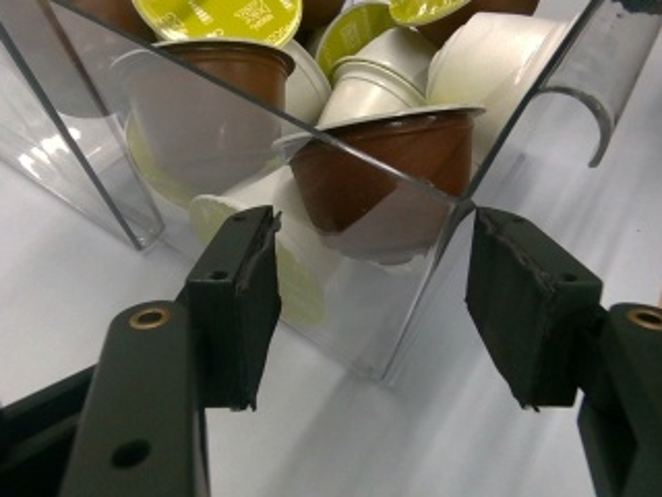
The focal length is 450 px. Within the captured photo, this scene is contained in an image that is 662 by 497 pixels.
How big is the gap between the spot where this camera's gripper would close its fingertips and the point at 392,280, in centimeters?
1.5

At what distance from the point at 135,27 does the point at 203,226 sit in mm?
64

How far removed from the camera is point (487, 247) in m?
0.10

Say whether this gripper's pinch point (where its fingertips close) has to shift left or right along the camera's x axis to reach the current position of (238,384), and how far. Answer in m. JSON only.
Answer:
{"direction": "left", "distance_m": 0.024}

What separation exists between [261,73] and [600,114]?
8.7cm

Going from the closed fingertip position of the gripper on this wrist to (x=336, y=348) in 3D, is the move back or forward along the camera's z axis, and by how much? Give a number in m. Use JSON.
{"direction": "forward", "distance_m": 0.047}

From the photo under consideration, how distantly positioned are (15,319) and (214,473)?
0.10 meters

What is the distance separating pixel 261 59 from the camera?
127 mm

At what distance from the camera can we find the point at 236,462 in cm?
13.8

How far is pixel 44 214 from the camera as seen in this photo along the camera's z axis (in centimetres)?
19.7

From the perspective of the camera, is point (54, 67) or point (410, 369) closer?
point (54, 67)

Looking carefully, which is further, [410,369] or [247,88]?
[410,369]

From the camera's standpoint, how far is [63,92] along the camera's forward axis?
11.9 centimetres

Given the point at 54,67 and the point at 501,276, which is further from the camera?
the point at 54,67

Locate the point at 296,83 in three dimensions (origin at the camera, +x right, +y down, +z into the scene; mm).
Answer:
(-12, -59, 162)

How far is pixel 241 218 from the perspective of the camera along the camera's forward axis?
0.318 ft

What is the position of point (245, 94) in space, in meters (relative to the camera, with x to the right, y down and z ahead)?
(-0.015, -0.028, 0.081)

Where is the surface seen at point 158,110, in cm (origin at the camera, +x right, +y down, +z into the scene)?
(-3.9, -3.1, 10.4)

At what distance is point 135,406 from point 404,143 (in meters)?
0.07

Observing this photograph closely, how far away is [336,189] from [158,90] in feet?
0.15

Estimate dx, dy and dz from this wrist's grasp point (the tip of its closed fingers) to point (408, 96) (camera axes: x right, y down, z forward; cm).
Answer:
(1.7, -4.4, 3.5)

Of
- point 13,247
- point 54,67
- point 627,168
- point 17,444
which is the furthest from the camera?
point 627,168

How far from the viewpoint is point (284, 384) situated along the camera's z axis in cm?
15.2

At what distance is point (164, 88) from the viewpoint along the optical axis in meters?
0.09

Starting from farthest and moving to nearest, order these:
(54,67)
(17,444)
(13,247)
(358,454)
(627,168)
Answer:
(627,168) → (13,247) → (358,454) → (54,67) → (17,444)

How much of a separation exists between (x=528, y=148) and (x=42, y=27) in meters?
0.20

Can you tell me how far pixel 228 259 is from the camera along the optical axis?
0.08m
